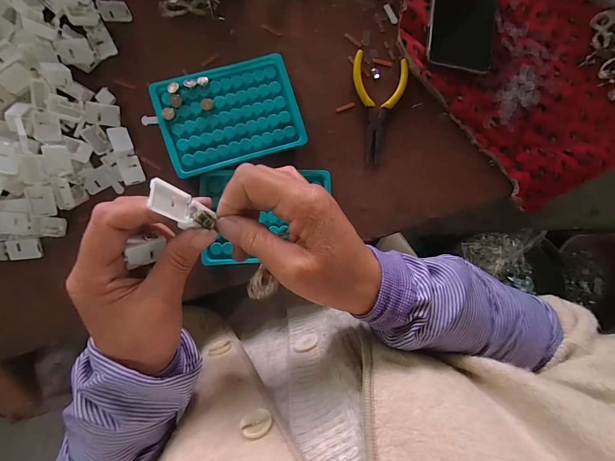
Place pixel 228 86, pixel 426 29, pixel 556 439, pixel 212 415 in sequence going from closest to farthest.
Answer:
pixel 556 439 → pixel 212 415 → pixel 228 86 → pixel 426 29

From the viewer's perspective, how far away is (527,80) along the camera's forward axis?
14.67 inches

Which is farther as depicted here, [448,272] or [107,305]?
[448,272]

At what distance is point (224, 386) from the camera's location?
0.259 m

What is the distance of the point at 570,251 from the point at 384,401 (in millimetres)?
1355

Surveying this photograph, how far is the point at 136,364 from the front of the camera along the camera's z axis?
0.677 ft

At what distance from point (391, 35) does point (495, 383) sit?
360 mm

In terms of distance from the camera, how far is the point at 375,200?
34.7 centimetres

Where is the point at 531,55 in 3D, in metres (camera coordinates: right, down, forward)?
(0.266, -0.208, 0.375)

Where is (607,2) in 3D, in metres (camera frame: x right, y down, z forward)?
(0.359, -0.274, 0.378)

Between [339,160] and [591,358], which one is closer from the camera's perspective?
[591,358]

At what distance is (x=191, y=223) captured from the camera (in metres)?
0.202

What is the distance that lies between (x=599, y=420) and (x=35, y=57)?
1.663 ft

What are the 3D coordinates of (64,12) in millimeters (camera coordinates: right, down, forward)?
(-230, -207, 299)

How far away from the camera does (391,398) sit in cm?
20.8

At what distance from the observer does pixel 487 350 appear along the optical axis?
0.813 feet

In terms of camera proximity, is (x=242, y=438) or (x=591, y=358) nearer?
(x=242, y=438)

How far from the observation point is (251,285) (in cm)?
22.7

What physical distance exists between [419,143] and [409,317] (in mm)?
217

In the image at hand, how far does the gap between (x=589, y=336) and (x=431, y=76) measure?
0.295 metres

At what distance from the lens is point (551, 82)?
0.378 metres

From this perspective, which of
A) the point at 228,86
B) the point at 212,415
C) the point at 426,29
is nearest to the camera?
the point at 212,415

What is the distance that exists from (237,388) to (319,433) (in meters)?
0.078
